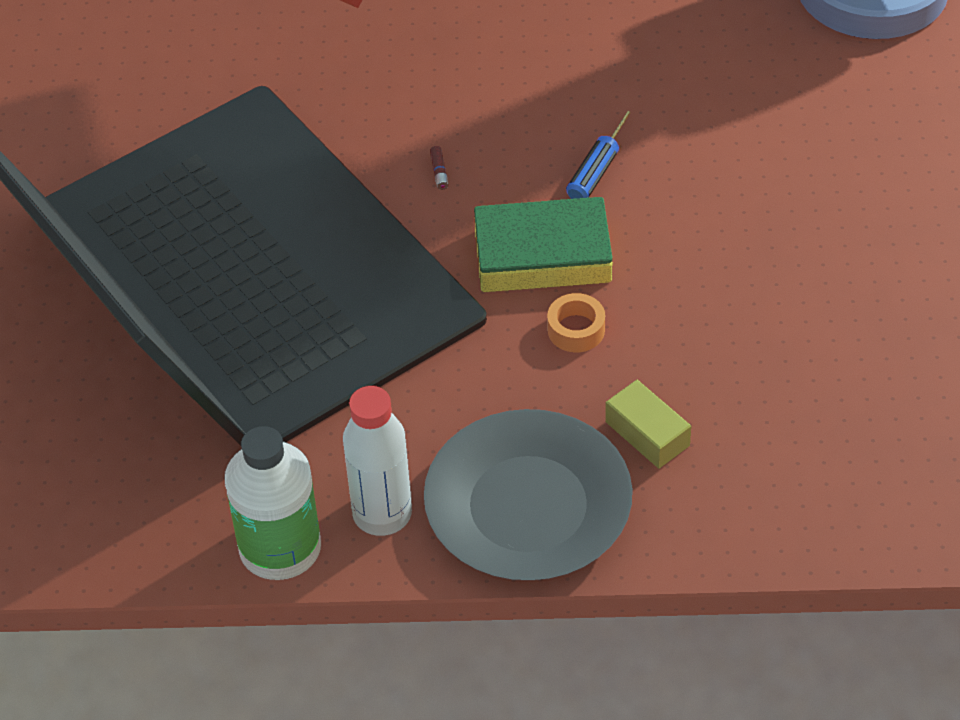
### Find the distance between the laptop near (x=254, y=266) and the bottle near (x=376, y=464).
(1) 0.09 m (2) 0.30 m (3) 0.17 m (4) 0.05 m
2

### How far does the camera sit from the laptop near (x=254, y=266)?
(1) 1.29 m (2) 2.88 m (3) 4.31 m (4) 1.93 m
4

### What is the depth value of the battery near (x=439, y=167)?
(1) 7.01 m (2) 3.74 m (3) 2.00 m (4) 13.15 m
3

